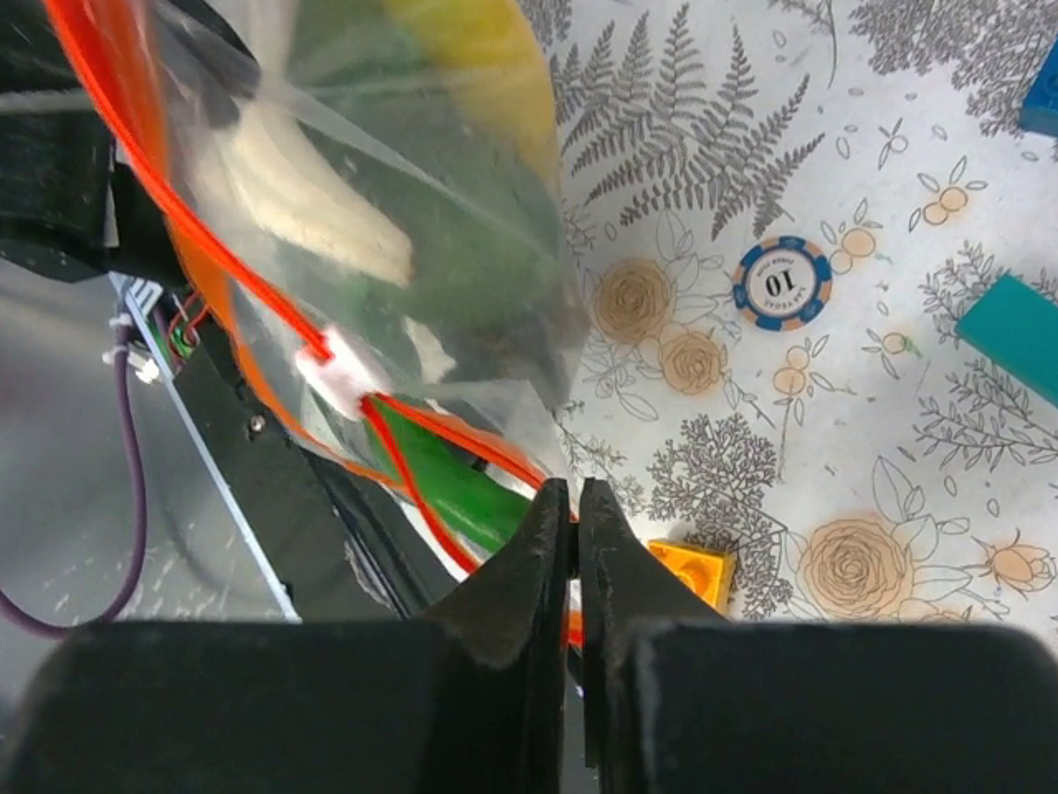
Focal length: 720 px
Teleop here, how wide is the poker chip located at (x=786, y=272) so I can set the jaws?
0.039 m.

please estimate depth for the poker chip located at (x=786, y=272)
0.294 m.

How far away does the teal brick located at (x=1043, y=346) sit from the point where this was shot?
0.242 m.

